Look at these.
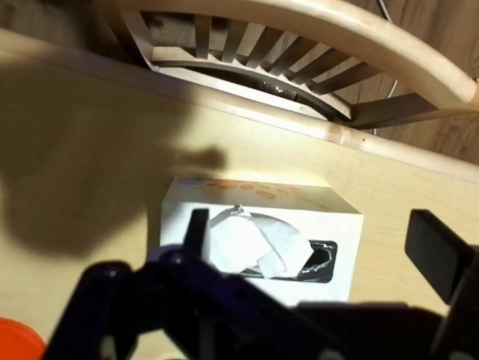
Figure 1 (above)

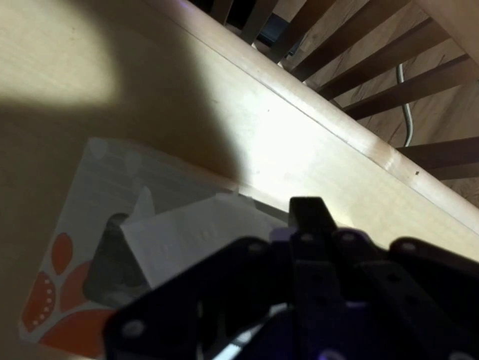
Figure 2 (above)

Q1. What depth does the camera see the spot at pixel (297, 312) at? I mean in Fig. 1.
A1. 9.1 cm

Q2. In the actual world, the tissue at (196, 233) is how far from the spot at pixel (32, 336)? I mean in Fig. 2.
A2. 11.4 cm

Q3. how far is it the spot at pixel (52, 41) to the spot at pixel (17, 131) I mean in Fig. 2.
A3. 7.9 cm

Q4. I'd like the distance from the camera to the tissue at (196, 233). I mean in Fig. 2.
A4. 18.3 cm

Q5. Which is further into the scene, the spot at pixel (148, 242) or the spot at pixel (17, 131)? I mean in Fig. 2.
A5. The spot at pixel (17, 131)

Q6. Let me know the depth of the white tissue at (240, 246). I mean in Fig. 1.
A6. 37.5 cm

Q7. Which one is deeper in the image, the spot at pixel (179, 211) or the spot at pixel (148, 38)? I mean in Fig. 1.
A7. The spot at pixel (148, 38)

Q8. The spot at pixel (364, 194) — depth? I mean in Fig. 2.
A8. 35.2 cm

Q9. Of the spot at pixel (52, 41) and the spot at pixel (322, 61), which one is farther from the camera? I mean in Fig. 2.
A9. The spot at pixel (322, 61)

